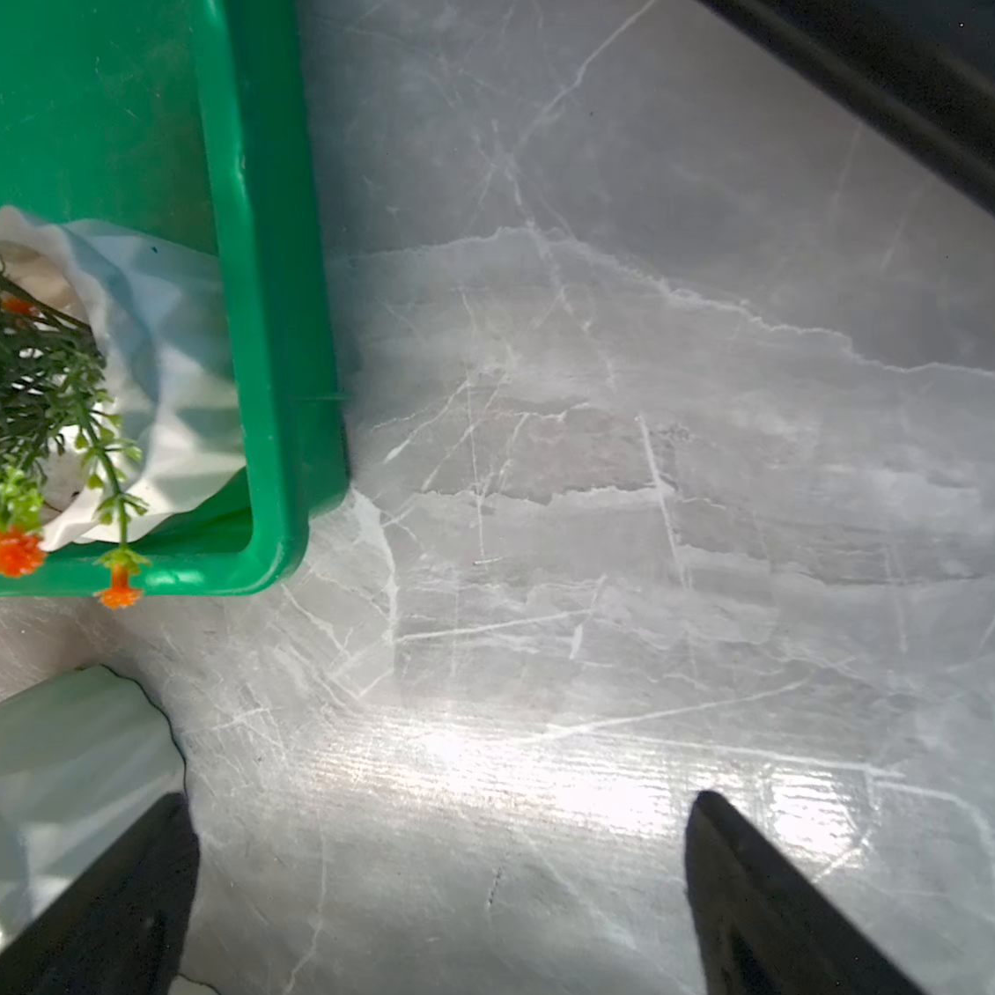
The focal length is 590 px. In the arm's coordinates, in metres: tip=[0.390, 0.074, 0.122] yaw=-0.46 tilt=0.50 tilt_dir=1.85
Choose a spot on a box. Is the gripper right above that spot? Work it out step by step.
Box: pixel (270, 338)
Going straight down, the gripper lands at: (556, 618)
Offset right in the image ≈ -0.064 m
Offset up in the image ≈ 0.080 m
Image right, in the arm's axes = (cos(yaw), sin(yaw)) = (cos(-0.46), sin(-0.46)) = (0.896, -0.444)
Image up, in the arm's axes = (-sin(yaw), cos(yaw)) = (0.444, 0.896)
Move = offset right · image right + offset up · image up = -0.064 · (0.896, -0.444) + 0.080 · (0.444, 0.896) = (-0.022, 0.100) m
New position = tip + move = (0.390, 0.074) + (-0.022, 0.100) = (0.368, 0.174) m
Length of the move = √((-0.022)² + 0.100²) = 0.102 m
Lined up (within 0.02 m)? 0.102 ≥ 0.02, so no
